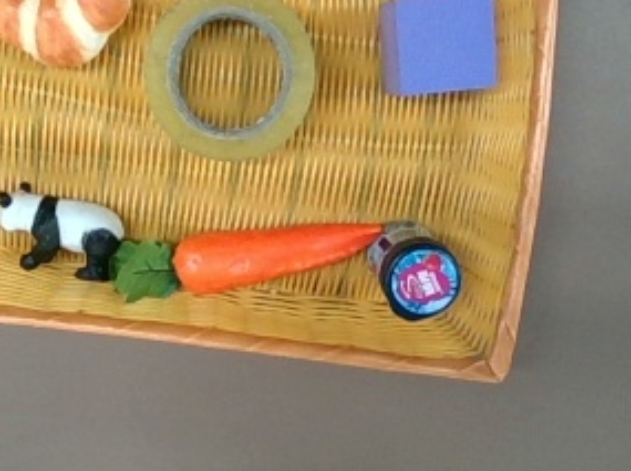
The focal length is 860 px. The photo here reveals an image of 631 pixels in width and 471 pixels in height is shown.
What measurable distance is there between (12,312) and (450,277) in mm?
284

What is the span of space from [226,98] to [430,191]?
15.8 cm

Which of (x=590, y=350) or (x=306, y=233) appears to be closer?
(x=306, y=233)

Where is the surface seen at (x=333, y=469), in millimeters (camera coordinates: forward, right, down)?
(650, 12, 174)

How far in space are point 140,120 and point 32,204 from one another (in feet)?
0.312

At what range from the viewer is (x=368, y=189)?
614 mm

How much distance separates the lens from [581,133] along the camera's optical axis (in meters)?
0.626

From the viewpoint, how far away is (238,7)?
0.538m

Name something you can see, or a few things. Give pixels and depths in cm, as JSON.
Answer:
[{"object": "tray", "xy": [269, 189], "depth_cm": 60.9}]

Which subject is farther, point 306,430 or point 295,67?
point 306,430

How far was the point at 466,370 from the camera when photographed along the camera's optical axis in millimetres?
576

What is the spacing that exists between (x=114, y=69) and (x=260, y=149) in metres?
0.124

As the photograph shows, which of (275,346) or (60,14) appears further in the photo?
(275,346)

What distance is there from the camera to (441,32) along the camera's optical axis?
0.537 metres

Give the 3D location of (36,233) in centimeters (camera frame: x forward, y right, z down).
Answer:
(57.3, -19.1, -0.2)

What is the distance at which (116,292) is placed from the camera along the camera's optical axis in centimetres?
58.3

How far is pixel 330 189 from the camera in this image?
24.12 inches

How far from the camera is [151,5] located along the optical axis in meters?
0.583
